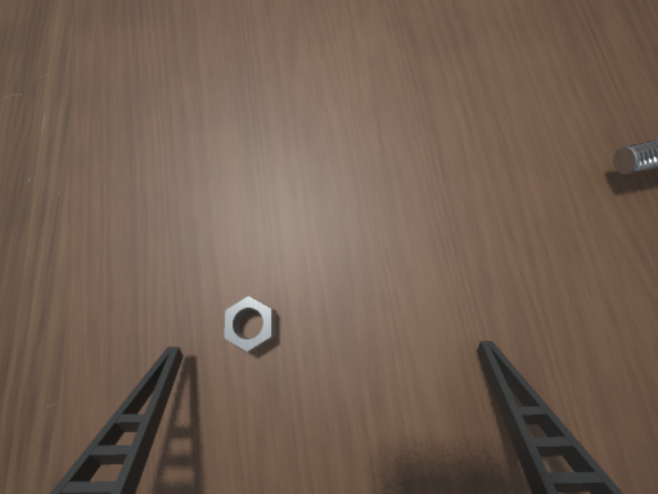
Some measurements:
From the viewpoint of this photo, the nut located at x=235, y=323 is 0.121 meters away.
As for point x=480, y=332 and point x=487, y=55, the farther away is point x=487, y=55.
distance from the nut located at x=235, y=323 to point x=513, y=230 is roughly 0.107 meters
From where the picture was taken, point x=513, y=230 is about 0.128 meters away.
